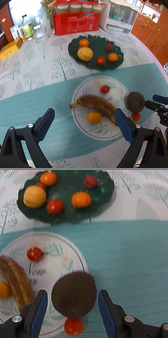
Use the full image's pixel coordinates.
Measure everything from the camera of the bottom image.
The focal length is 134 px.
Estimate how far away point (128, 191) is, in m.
0.29
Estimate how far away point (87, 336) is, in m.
0.18
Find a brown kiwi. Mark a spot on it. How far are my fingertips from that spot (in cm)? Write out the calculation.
Where the fingertips would meet: pixel (73, 294), depth ≈ 12.9 cm
Brown kiwi: pixel (74, 295), depth ≈ 15.4 cm
Forward = object depth − fingertip depth = 15.4 − 12.9 = 2.5 cm
Right of the fingertips ≈ 0.0 cm
Down from the fingertips ≈ 0.8 cm
Total distance = √(forward² + right² + down²) = √(2.5² + 0.0² + 0.8²) = 2.6 cm
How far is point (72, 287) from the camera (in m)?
0.16
